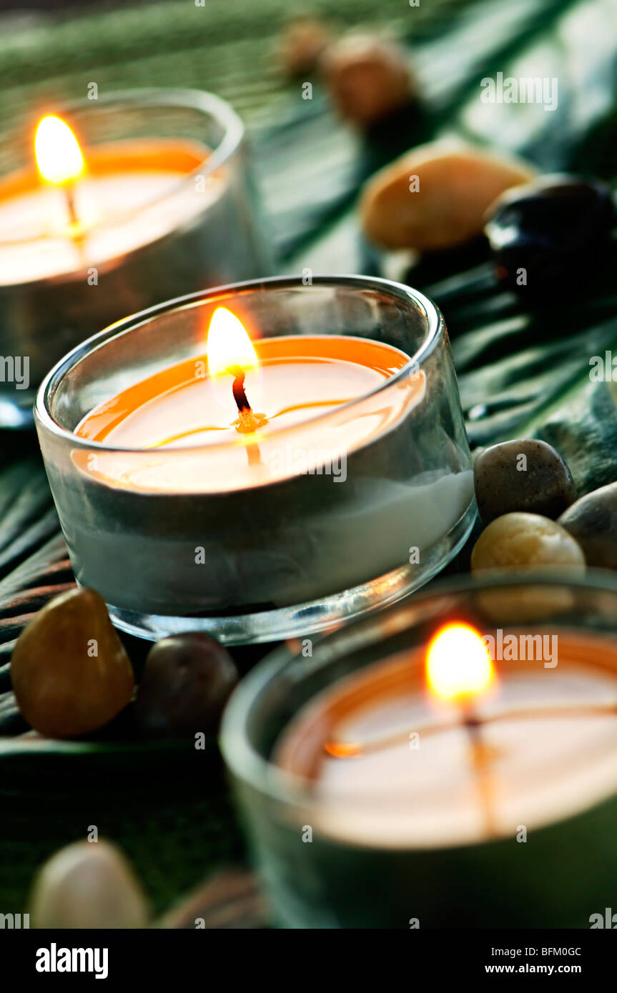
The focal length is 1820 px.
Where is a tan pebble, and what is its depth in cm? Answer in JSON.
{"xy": [435, 195], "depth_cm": 31.9}
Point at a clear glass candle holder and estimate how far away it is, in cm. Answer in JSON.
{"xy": [277, 521], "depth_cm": 21.2}
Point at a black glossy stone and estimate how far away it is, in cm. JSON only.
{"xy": [550, 233], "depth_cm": 29.6}
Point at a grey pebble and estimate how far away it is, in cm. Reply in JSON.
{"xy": [522, 480], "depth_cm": 23.1}
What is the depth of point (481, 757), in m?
0.178
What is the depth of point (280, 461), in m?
0.214
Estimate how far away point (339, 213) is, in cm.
36.0
